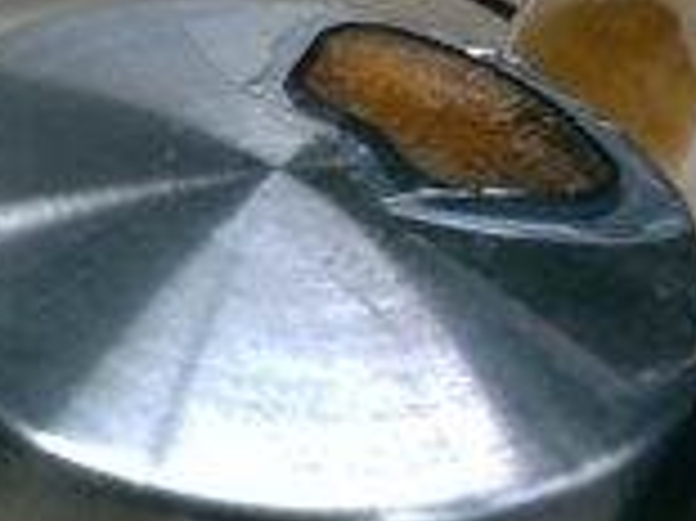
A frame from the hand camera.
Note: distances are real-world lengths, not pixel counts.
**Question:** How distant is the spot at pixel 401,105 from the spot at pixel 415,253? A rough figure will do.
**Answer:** Straight line: 18 millimeters.

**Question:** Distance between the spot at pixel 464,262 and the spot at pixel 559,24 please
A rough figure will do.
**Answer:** About 324 millimeters.

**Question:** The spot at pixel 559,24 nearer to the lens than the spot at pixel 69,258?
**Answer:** No

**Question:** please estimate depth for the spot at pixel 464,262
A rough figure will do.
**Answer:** That's 73 millimeters.

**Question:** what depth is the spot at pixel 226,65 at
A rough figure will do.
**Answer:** Depth: 84 millimeters.

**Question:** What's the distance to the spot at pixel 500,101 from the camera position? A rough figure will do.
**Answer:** Depth: 89 millimeters.

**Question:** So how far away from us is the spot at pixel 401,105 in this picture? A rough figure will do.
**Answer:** It's about 85 millimeters away.

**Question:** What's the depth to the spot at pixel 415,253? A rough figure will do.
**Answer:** The depth is 72 millimeters.

